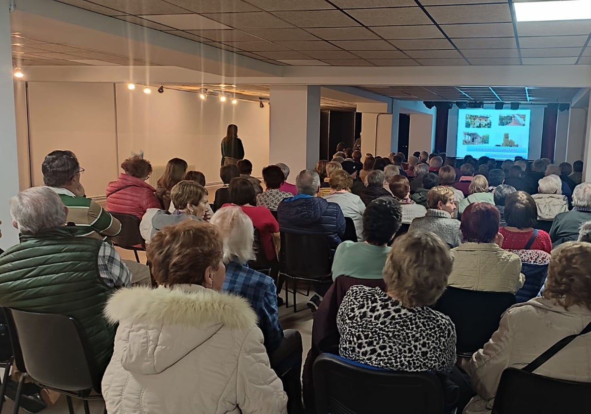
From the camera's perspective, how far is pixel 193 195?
3.52 metres

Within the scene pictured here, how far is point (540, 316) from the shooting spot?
178 centimetres

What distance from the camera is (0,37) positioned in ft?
10.3

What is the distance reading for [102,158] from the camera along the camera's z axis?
10.2m

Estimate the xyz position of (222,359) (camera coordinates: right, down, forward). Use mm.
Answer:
(-224, 468, 1572)

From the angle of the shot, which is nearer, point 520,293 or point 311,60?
point 520,293

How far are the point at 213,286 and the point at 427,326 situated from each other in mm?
751

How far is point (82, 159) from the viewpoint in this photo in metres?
9.76

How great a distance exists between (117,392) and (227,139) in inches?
281

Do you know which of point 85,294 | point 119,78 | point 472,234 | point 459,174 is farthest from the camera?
point 459,174

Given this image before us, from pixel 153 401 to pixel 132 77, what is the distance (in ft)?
25.1

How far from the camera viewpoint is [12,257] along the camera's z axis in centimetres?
212

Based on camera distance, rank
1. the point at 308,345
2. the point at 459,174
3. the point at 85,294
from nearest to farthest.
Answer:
the point at 85,294 < the point at 308,345 < the point at 459,174

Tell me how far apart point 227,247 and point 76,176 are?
158 centimetres

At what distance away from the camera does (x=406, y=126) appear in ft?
65.0

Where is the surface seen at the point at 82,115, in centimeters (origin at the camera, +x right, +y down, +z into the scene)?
(-406, -174, 973)

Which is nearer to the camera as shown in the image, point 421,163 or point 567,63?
point 567,63

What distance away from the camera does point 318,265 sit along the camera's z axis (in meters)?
3.96

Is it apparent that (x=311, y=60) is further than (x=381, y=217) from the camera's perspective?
Yes

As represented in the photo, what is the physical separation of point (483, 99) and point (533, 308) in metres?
12.3

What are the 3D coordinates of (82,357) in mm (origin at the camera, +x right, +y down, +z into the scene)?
(-864, 607, 2068)

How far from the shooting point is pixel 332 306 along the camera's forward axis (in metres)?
2.46

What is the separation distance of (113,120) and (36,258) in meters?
8.88
